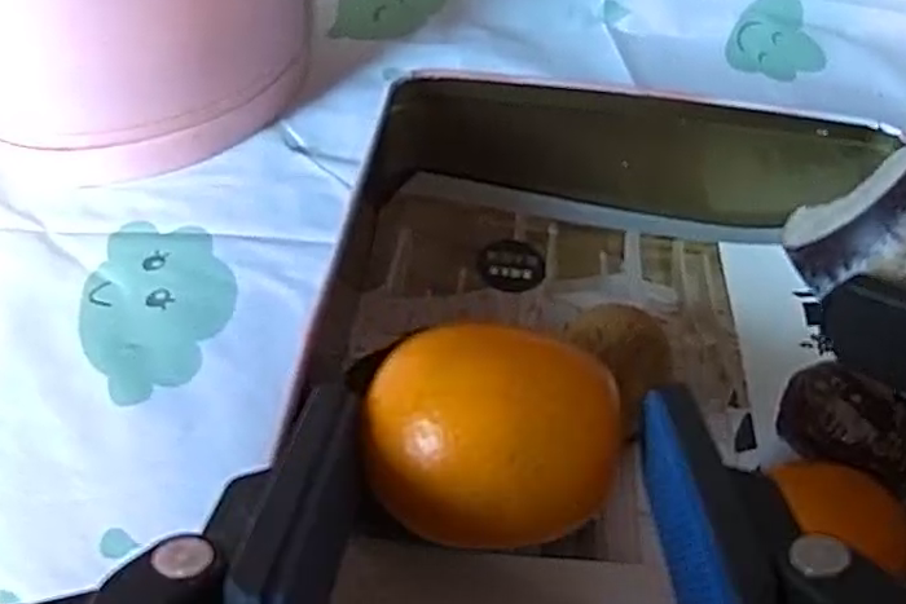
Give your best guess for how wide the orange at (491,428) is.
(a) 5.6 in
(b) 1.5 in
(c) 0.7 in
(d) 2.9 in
(b) 1.5 in
